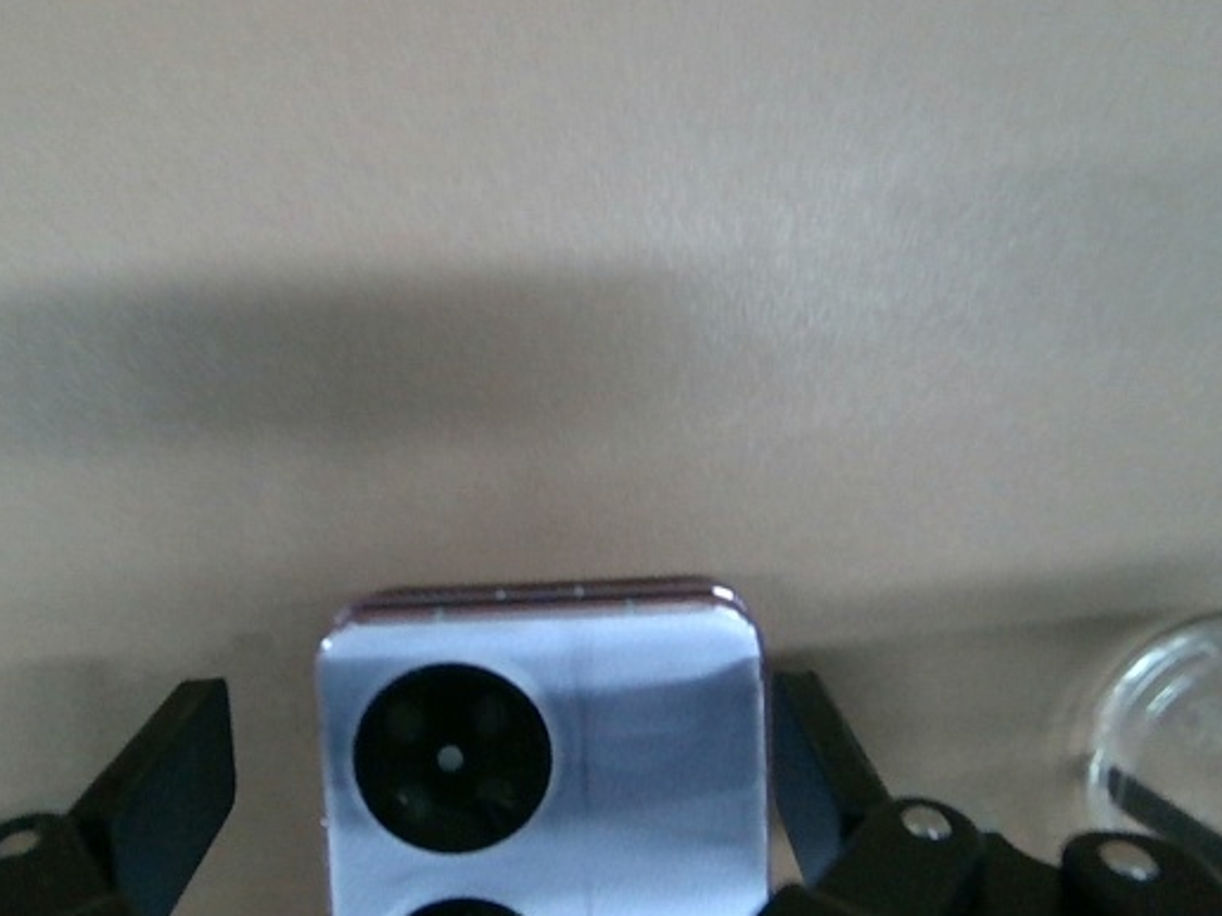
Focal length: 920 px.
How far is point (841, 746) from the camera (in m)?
0.123
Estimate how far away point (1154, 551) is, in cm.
16.3
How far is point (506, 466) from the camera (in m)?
0.161
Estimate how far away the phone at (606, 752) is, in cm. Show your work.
Actual size ≈ 7.3 cm
Edges: (323, 759), (764, 749)
Size in the image = sqrt((764 - 323)^2 + (759 - 749)^2) = 441 px
Depth = focal length * actual size / size in the image = 920 * 7.3 / 441 = 15.2 cm
